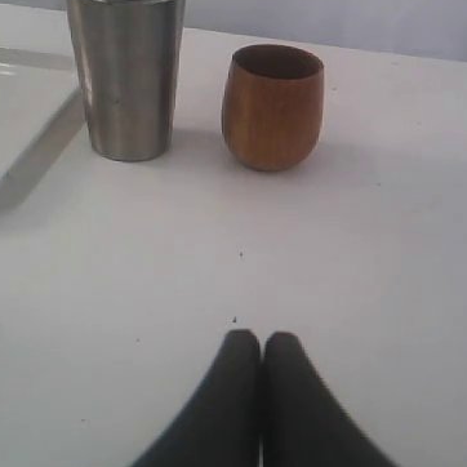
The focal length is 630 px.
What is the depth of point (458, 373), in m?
0.339
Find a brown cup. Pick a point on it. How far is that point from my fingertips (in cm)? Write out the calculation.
Where the fingertips would meet: at (263, 405), depth ~ 12.0 cm
Brown cup: at (272, 105), depth ~ 44.6 cm
Forward = object depth - fingertip depth = 44.6 - 12.0 = 32.6 cm
Right of the fingertips ~ 1.1 cm
Down from the fingertips ~ -11.9 cm
Straight-line distance = sqrt(forward**2 + right**2 + down**2) = sqrt(32.6**2 + 1.1**2 + (-11.9)**2) = 34.7 cm
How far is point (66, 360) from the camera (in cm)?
32.5
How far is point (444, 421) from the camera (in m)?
0.313
